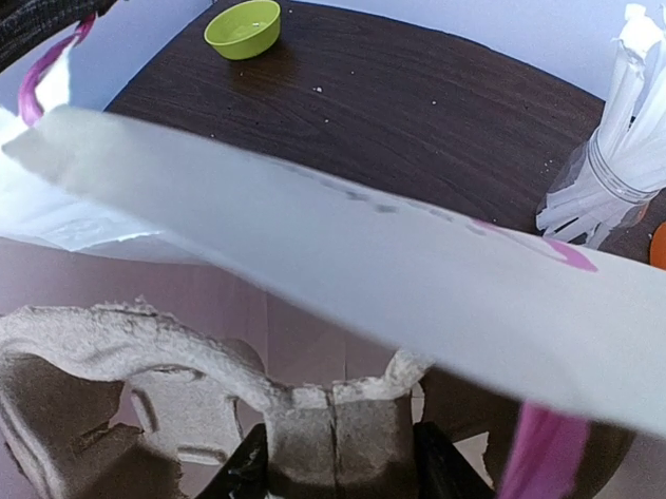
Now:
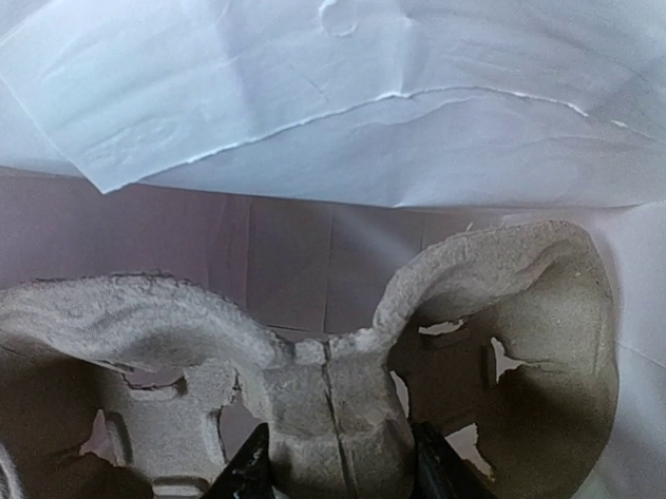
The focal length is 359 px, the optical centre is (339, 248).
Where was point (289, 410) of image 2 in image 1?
moved
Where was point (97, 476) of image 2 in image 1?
on the gripper
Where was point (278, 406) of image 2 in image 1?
moved
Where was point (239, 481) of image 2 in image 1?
on the gripper
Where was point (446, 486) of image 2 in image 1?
on the gripper
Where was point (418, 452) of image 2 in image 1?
on the gripper
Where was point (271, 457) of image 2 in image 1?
on the gripper
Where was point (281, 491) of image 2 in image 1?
on the gripper
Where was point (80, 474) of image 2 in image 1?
on the gripper
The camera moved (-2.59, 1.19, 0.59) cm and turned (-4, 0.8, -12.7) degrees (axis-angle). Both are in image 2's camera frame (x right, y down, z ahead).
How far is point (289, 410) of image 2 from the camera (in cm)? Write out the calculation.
Match in image 1: it moved, so can't triangulate
Estimated depth: about 7.2 cm
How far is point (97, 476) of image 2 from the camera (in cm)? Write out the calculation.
Match in image 1: it moves with the camera, so can't triangulate
Estimated depth: about 8.8 cm
